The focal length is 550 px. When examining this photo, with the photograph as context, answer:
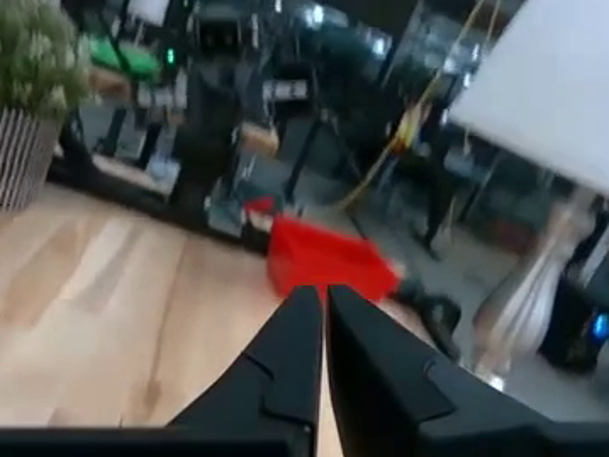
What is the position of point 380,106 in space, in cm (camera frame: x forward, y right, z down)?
(443.0, 60.3, -97.2)

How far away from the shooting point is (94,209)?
0.69 meters

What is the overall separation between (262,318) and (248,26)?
12.22 inches

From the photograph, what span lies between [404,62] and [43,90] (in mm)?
4349

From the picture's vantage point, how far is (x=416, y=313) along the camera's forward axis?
81.9cm

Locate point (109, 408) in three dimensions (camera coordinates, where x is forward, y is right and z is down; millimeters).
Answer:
(389, -139, 128)

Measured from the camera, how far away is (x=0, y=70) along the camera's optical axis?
0.53 metres

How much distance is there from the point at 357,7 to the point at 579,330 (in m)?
2.86

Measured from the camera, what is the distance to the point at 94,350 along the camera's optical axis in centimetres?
43.9

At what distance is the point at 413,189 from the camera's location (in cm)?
472.5

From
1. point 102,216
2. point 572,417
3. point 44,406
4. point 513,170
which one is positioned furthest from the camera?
point 513,170

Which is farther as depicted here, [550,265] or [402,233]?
[402,233]

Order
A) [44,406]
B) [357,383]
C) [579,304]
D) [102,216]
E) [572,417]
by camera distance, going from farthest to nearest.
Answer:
[579,304], [572,417], [102,216], [44,406], [357,383]

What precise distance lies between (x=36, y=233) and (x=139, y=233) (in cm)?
13.4

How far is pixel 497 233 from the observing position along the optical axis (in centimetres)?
492.1

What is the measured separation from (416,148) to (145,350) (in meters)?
4.33

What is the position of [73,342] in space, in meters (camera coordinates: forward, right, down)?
(0.437, -0.185, 0.091)

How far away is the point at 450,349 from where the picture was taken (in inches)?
28.90

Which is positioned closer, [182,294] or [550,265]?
[550,265]

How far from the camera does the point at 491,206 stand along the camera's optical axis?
4.88 meters

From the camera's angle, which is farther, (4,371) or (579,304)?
(579,304)

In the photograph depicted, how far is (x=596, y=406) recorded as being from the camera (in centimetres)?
313.5

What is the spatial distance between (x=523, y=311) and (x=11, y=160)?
527mm
